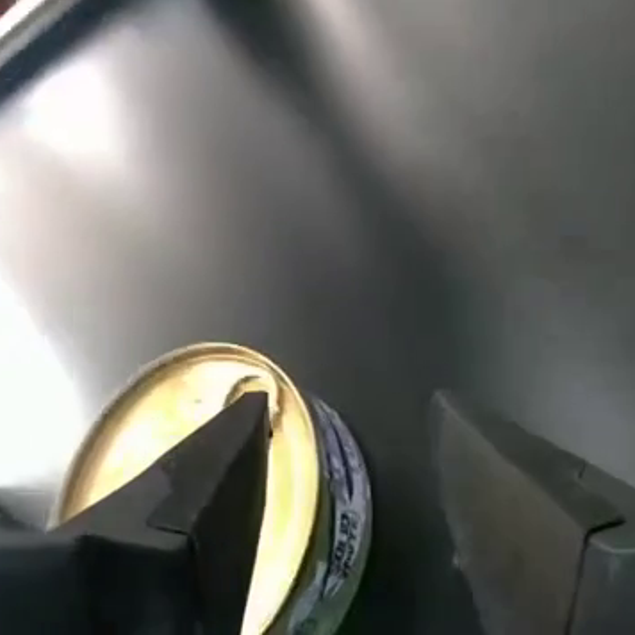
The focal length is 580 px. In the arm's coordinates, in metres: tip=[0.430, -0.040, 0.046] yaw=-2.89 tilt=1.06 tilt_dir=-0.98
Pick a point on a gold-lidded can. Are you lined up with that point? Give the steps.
Gold-lidded can: pixel (314, 534)
Going straight down, the gripper lands at: (454, 497)
Offset right in the image ≈ -0.019 m
Offset up in the image ≈ -0.015 m
Image right, in the arm's axes = (cos(yaw), sin(yaw)) = (cos(-2.89), sin(-2.89)) = (-0.969, -0.249)
Image up, in the arm's axes = (-sin(yaw), cos(yaw)) = (0.249, -0.969)
Move = offset right × image right + offset up × image up = -0.019 × (-0.969, -0.249) + (-0.015) × (0.249, -0.969) = (0.015, 0.019) m
Target = tip + move = (0.430, -0.040) + (0.015, 0.019) = (0.445, -0.021) m
Distance to move = √(0.015² + 0.019²) = 0.024 m
Lined up (within 0.02 m)? 0.024 ≥ 0.02, so no
